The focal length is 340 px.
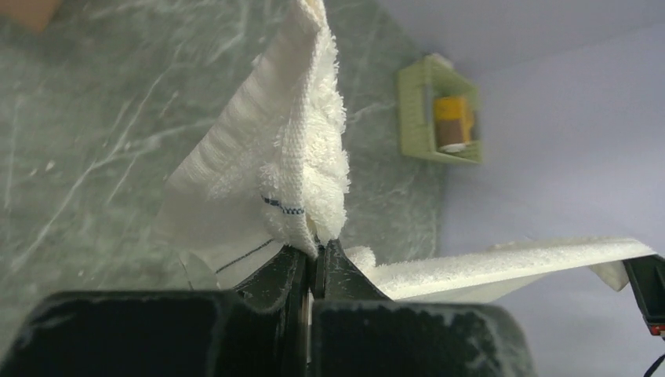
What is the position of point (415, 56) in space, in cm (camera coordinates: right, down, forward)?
(20.6, -32.9, 83.2)

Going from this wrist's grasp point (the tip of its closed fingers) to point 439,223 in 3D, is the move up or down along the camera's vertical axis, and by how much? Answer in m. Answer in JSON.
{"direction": "down", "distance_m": 0.067}

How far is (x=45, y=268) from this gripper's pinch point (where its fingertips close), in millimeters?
291

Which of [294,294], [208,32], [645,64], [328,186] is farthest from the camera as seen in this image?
[645,64]

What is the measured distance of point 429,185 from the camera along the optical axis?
0.84 metres

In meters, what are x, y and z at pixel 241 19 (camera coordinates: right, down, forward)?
(-0.125, -0.236, 0.464)

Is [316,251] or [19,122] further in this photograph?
[19,122]

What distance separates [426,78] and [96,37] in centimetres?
56.6

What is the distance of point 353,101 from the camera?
63.9 cm

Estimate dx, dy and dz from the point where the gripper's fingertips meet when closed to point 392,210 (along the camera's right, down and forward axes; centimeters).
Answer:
(13.4, 2.3, 56.2)

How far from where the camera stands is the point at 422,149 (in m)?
0.70

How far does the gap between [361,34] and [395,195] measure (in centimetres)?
33.6

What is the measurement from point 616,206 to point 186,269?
82.2cm

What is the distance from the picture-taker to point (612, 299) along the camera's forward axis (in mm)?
671

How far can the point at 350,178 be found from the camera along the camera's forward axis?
0.62 meters

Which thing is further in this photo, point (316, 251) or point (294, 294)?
point (316, 251)

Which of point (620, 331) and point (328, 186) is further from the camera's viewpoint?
point (620, 331)

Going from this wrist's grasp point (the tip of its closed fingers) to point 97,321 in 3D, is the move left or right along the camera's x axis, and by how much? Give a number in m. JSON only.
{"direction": "left", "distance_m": 0.016}

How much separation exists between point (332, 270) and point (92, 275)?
33.0 centimetres

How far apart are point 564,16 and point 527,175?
352 millimetres

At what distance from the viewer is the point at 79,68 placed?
32.3 cm

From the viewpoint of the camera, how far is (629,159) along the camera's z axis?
27.46 inches

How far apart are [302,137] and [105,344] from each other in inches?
3.19

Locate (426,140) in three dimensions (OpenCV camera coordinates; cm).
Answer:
(19.5, -10.3, 69.3)

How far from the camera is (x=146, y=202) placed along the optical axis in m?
0.36

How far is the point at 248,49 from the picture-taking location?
471mm

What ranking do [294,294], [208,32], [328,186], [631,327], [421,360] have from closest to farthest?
[421,360] < [294,294] < [328,186] < [208,32] < [631,327]
